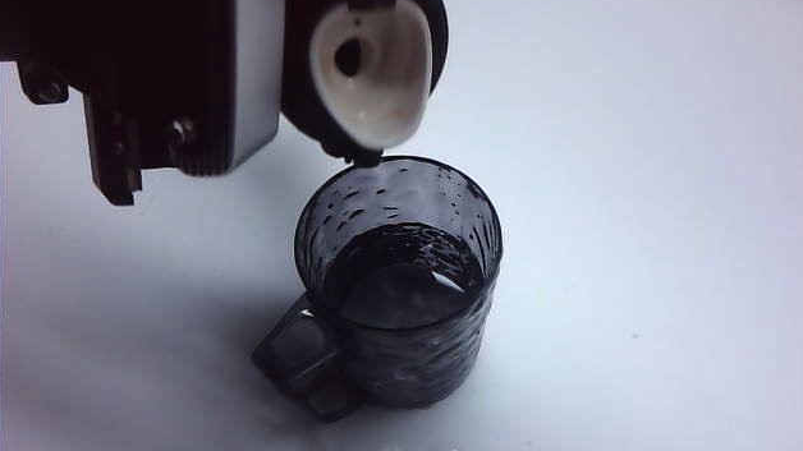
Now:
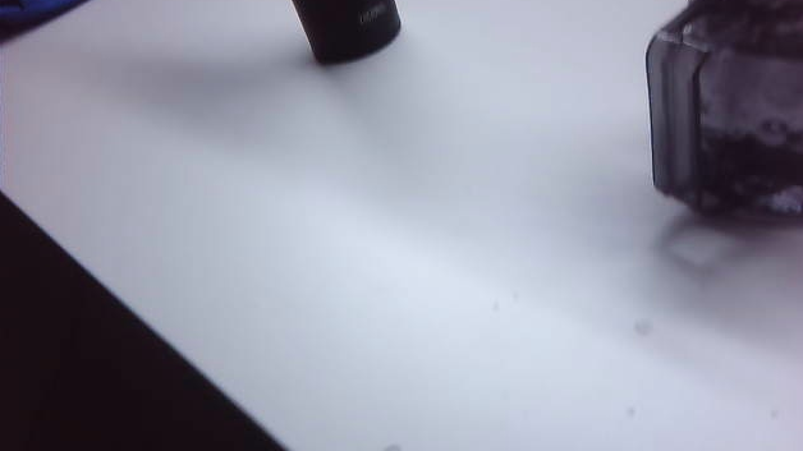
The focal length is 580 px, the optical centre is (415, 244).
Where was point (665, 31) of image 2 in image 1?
[266, 347]
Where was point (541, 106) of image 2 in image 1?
[234, 251]
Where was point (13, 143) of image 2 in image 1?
out of view
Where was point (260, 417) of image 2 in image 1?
out of view
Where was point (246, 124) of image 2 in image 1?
out of view
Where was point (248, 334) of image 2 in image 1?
out of view
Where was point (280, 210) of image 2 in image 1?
out of view
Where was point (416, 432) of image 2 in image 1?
out of view
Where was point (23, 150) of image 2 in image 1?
out of view
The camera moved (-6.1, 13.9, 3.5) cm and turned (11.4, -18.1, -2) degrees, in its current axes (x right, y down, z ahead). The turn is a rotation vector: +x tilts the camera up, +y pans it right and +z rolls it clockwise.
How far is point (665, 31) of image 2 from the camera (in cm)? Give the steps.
In image 1: (266, 347)
Lens distortion: small
With the camera's turn undone = (266, 347) rotated by (-11.4, 18.1, 2) degrees = (444, 465)
Disparity in y = 465 - 31 = 434 px
Pixels from centre = 465 - 244 = 221 px
Depth = (focal length * move down - pixels from centre * move ahead) / disparity = (580 * 13.9 - 221 * 3.5) / 434 = (8062 - 773.5) / 434 = 7288.5 / 434 = 16.8 cm
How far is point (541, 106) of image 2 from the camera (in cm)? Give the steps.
In image 1: (234, 251)
Lens distortion: small
With the camera's turn undone = (234, 251) rotated by (-11.4, 18.1, 2) degrees = (419, 363)
Disparity in y = 363 - 106 = 257 px
Pixels from centre = 363 - 244 = 119 px
Depth = (focal length * move down - pixels from centre * move ahead) / disparity = (580 * 13.9 - 119 * 3.5) / 257 = (8062 - 416.5) / 257 = 7645.5 / 257 = 29.7 cm
